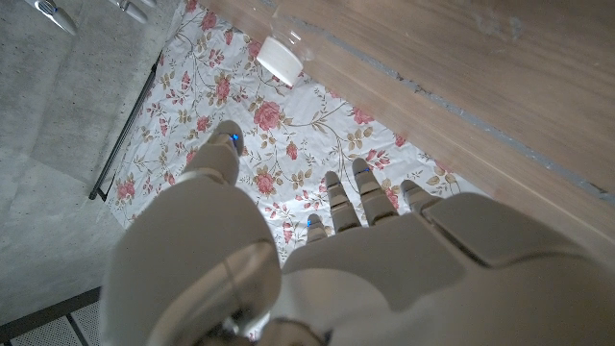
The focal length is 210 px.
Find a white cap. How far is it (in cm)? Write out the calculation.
Pixel: (280, 58)
Endpoints: (270, 72), (289, 50)
Size in the image = sqrt((289 - 270)^2 + (72 - 50)^2) = 29 px
Real size: about 2.2 cm
Distance from the camera = focal length * real size / size in the image = 210 * 2.2 / 29 = 15.9 cm
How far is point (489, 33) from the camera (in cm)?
12.9
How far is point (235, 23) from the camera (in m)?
0.593
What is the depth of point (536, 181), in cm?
25.1
